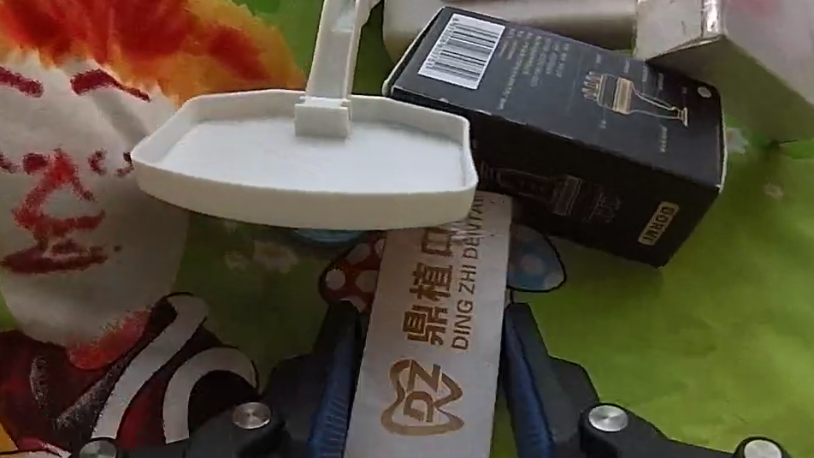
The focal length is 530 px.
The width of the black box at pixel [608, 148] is 2.0 in.
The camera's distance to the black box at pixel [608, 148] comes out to 4.5 in.
